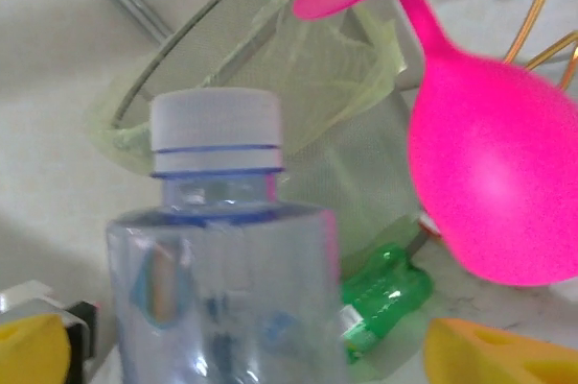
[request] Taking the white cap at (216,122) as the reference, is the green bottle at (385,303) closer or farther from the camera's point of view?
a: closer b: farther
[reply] b
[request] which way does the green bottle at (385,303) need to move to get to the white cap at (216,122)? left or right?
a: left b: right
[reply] a
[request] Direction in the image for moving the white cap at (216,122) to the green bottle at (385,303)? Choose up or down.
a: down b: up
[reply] a
